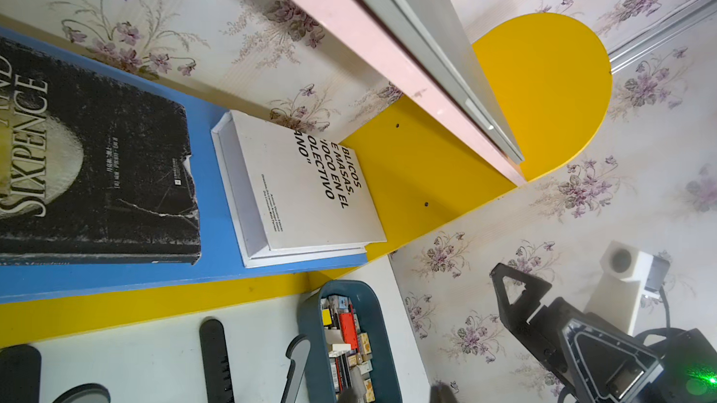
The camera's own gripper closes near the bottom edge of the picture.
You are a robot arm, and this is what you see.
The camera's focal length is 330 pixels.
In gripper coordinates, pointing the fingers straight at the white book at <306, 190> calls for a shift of 11 cm left and 7 cm down.
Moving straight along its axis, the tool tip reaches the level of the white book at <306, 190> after 31 cm.
